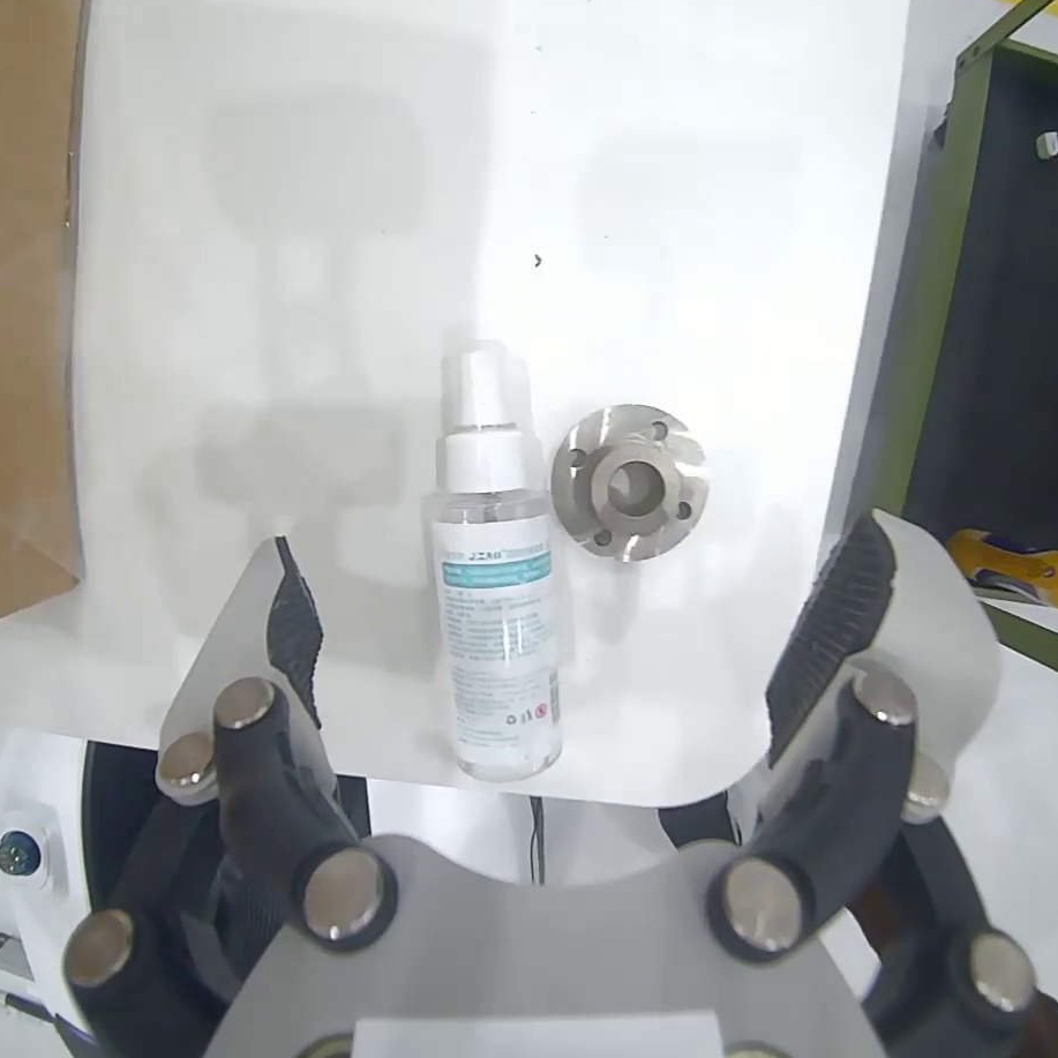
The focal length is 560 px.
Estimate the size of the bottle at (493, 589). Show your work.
Real span ≈ 15.0 cm
Edges: (480, 349), (504, 781)
Apparent span = √((504 - 480)² + (781 - 349)²) = 433 px
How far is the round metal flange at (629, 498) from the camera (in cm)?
20.0
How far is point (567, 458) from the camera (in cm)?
19.8
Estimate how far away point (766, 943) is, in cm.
5.1
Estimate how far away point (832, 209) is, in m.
0.185
